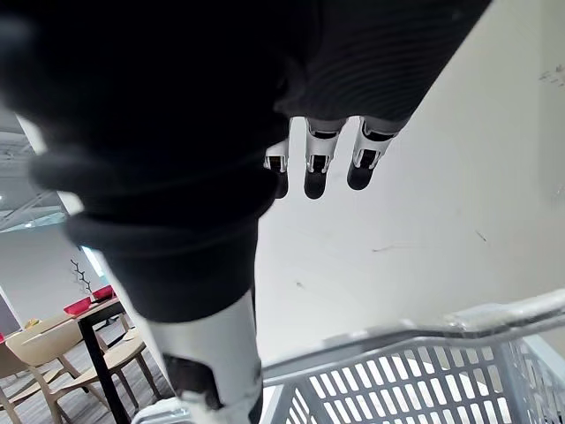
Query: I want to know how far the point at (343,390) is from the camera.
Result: 28.8cm
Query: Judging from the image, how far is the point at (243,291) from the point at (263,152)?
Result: 3.6cm
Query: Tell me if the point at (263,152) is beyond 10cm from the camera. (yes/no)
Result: no
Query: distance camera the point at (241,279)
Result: 6.8cm
